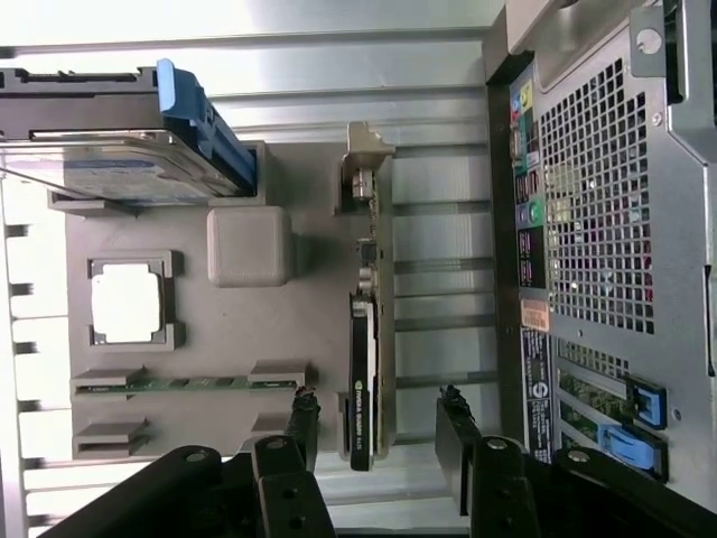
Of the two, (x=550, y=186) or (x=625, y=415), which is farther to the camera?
(x=550, y=186)

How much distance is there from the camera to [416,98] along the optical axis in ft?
0.996

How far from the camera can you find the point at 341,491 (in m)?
0.308

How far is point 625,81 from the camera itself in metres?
0.173

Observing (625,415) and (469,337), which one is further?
(469,337)

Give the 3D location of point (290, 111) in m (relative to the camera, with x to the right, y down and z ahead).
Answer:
(-0.046, -0.112, 0.302)

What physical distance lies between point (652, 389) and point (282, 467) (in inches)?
5.72

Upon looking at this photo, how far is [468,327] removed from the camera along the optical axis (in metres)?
0.307

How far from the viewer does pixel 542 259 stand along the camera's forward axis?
0.254 metres

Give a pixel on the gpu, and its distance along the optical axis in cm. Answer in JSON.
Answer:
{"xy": [365, 336], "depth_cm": 22.3}

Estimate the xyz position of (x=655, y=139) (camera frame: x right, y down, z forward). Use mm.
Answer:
(108, -49, 158)

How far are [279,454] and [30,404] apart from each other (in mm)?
296

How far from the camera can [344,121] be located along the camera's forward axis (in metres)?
0.303

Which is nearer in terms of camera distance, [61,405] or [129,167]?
[129,167]

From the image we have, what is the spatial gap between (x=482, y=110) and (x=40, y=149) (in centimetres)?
25.8

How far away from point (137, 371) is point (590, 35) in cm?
32.6

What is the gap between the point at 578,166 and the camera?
0.693 feet

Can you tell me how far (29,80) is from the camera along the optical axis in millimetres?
145
